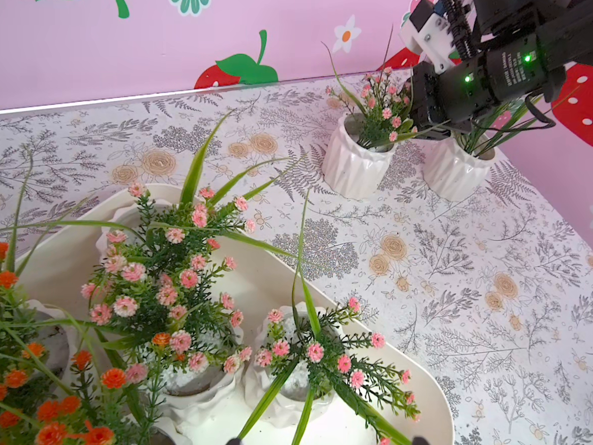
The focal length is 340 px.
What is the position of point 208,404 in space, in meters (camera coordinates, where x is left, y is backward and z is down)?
(0.065, -0.252, 0.129)

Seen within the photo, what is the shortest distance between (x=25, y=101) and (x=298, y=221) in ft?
1.202

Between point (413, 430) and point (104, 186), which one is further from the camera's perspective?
point (104, 186)

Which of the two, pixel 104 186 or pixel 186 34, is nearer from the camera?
pixel 104 186

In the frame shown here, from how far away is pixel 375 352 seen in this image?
0.299 meters

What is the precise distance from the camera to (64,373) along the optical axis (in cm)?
19.3

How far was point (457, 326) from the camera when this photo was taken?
0.402m

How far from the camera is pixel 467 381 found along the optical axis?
0.363 meters

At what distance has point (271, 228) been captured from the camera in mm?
433

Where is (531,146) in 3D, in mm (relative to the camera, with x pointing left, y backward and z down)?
(-472, -645, -142)

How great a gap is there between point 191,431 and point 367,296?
8.94 inches

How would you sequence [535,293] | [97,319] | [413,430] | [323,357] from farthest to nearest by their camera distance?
[535,293], [413,430], [323,357], [97,319]

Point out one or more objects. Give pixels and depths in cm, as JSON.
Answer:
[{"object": "cream storage box", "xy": [438, 415], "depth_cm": 27.1}, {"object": "potted gypsophila", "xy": [354, 167], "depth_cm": 45.2}]

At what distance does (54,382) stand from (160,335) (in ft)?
0.177

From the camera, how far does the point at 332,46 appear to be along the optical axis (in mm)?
648

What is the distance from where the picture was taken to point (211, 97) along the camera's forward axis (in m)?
0.549

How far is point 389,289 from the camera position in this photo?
41.4 cm

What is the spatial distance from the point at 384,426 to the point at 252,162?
1.193 feet
